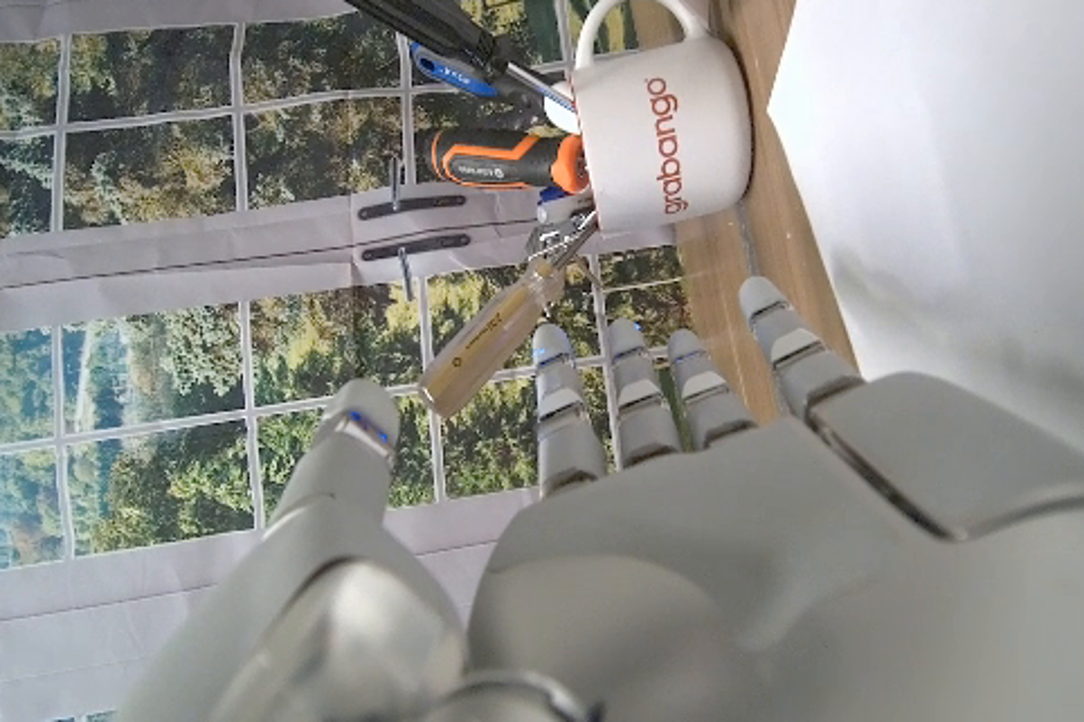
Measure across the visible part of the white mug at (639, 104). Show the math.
Real size ≈ 8.8 cm
Opposite edges: (576, 119), (743, 82)
Size in pixels = √((743 - 576)² + (119 - 82)²) = 171 px
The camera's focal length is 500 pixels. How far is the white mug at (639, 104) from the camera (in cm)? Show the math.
Depth = focal length × real size / size in pixels = 500 × 8.8 / 171 = 25.7 cm
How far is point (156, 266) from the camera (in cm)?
56.4
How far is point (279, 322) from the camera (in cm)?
56.2
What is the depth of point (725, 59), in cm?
26.3
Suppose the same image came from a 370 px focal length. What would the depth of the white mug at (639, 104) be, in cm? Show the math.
Depth = focal length × real size / size in pixels = 370 × 8.8 / 171 = 19.0 cm
